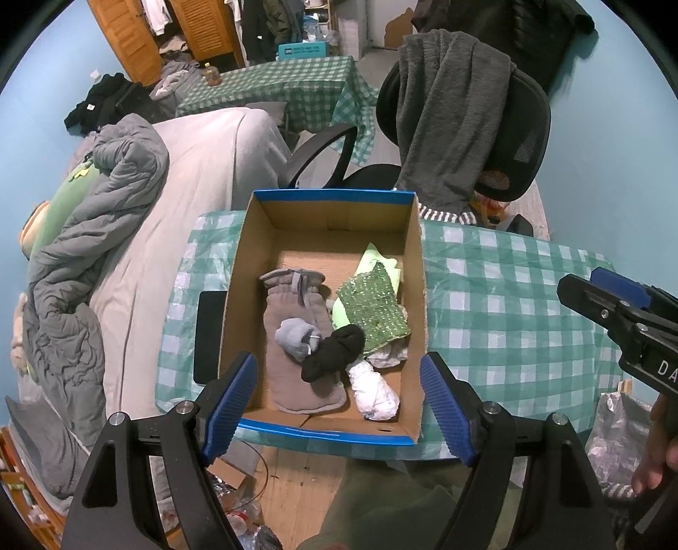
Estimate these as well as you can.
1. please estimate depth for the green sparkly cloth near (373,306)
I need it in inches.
13.0 in, roughly.
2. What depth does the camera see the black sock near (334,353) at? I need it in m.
Roughly 0.310 m from the viewpoint.
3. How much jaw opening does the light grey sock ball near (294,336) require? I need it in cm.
About 5.3 cm, judging by the image.
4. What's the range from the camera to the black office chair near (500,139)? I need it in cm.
That's 46.7 cm.
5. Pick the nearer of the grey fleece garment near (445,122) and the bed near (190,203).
Closer: the grey fleece garment
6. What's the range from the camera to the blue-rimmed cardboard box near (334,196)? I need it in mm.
Close to 335 mm.
